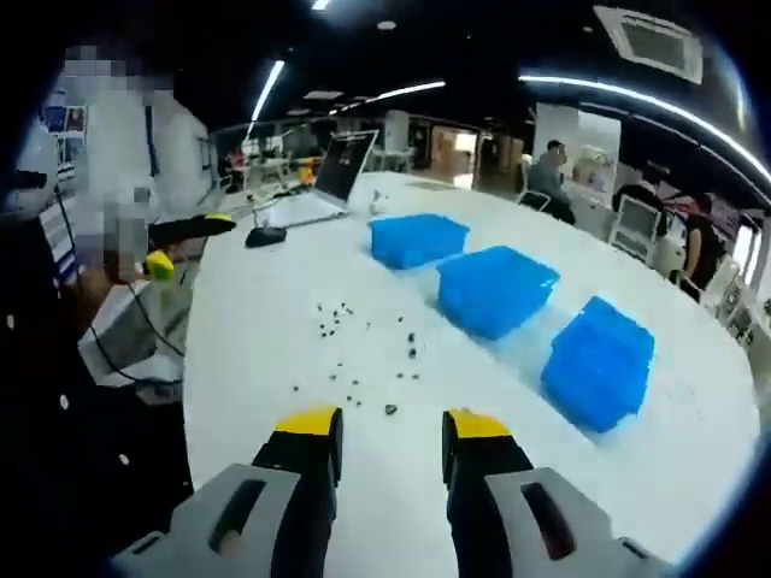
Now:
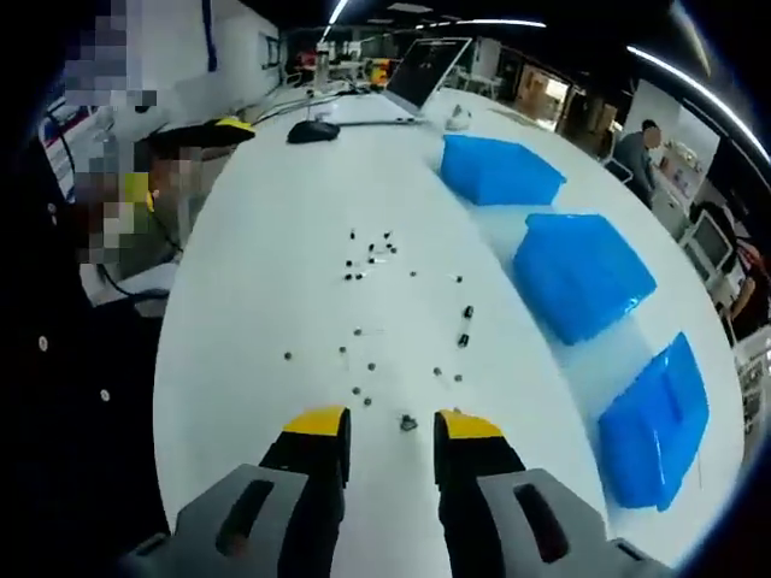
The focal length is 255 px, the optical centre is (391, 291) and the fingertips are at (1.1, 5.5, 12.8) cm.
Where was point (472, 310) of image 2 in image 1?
[414, 334]
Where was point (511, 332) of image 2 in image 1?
[447, 342]
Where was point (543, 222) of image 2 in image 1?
[452, 265]
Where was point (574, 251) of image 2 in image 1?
[483, 277]
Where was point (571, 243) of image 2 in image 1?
[479, 273]
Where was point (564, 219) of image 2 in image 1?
[469, 258]
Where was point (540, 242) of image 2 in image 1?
[452, 280]
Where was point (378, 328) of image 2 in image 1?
[353, 360]
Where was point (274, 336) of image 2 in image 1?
[279, 380]
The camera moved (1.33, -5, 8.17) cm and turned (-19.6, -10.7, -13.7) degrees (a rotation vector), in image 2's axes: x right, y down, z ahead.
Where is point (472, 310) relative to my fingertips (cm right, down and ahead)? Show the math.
Match in image 1: (414, 334)
Lens distortion: small
Without the rotation = (414, 334) rotated by (19.6, 10.7, 13.7) degrees = (463, 257)
Shift in y = 257 − 310 = -53 px
Pixels from centre = 257 − 291 = -34 px
Depth = (focal length × move down − pixels from centre × move ahead) ÷ shift = (255 × (-5) − (-34) × 8.17) ÷ (-53) = (-1275 − (-277.78)) ÷ (-53) = -997.22 ÷ (-53) = 18.8 cm
Right of the camera ≈ 6.3 cm
Down from the camera ≈ 1.4 cm
Offset = (right, down, depth) − fingertips = (6.3, 1.4, 18.8) − (1.1, 5.5, 12.8) = (5.2, -4.1, 6.0) cm
Is that point where the fingertips would close? no
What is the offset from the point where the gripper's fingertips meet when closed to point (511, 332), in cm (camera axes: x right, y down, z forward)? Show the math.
Match in image 1: (447, 342)
Lens distortion: small
Without the rotation = (447, 342) rotated by (19.6, 10.7, 13.7) degrees = (494, 273)
Shift in y = 273 − 332 = -59 px
Pixels from centre = 273 − 291 = -18 px
Depth = (focal length × move down − pixels from centre × move ahead) ÷ shift = (255 × (-5) − (-18) × 8.17) ÷ (-59) = (-1275 − (-147.06)) ÷ (-59) = -1127.94 ÷ (-59) = 19.1 cm
Right of the camera ≈ 9.8 cm
Down from the camera ≈ 3.4 cm
Offset = (right, down, depth) − fingertips = (9.8, 3.4, 19.1) − (1.1, 5.5, 12.8) = (8.7, -2.1, 6.3) cm
Is that point where the fingertips would close? no
